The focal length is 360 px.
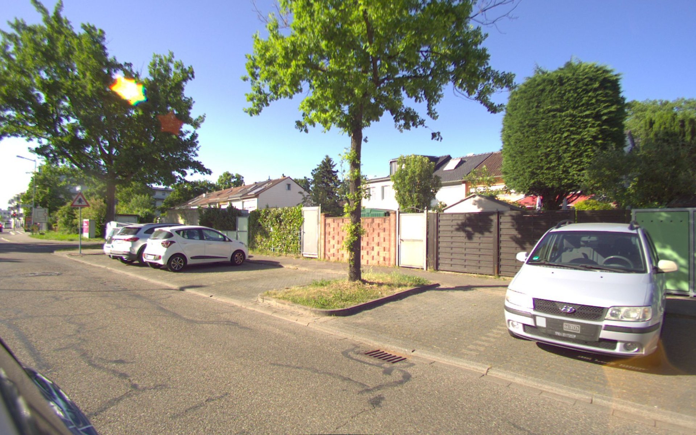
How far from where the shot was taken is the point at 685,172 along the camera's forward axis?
9978 millimetres

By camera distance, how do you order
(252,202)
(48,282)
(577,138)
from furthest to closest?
(252,202) → (577,138) → (48,282)

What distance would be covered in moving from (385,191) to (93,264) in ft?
78.5

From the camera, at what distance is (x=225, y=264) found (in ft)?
43.8

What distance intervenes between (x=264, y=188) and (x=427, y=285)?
4761 cm

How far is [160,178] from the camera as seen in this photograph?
21511 millimetres

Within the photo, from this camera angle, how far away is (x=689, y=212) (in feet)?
27.9

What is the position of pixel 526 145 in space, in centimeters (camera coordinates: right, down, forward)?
(771, -290, 1516)

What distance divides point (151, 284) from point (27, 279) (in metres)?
3.99

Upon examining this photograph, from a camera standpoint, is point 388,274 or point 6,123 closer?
point 388,274

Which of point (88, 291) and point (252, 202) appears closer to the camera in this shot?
point (88, 291)

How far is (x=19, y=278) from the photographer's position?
11321mm

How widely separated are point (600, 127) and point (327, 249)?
11803mm

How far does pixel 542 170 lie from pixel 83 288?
1641cm

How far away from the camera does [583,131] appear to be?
14.3m

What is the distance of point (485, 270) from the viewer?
10462mm

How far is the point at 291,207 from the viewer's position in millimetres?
51660

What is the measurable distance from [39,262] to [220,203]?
4324cm

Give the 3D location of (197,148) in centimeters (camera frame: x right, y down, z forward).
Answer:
(-804, -367, 2000)

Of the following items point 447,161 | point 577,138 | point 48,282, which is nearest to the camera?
point 48,282

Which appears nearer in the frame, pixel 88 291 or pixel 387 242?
pixel 88 291

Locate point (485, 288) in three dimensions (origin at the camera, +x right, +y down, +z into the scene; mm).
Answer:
(3970, 1938, 10032)

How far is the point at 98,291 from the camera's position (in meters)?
9.54
